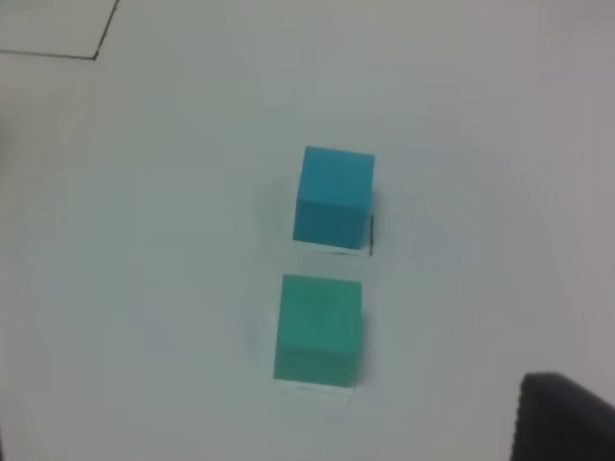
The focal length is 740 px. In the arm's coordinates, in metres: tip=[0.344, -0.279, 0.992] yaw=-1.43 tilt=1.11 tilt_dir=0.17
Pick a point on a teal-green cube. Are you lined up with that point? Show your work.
Teal-green cube: pixel (317, 329)
Where the gripper would land if lowered straight down: below the image
Offset right in the image ≈ 0.042 m
Offset up in the image ≈ 0.144 m
Image right, in the arm's axes = (cos(yaw), sin(yaw)) = (cos(-1.43), sin(-1.43)) = (0.140, -0.990)
Image up, in the arm's axes = (-sin(yaw), cos(yaw)) = (0.990, 0.140)
Move = offset right * image right + offset up * image up = 0.042 * (0.140, -0.990) + 0.144 * (0.990, 0.140) = (0.148, -0.021) m
Goal = tip + move = (0.344, -0.279) + (0.148, -0.021) = (0.492, -0.300) m
Length of the move = sqrt(0.148^2 + (-0.021)^2) = 0.149 m
Lined up (within 0.02 m)? 0.149 >= 0.02, so no
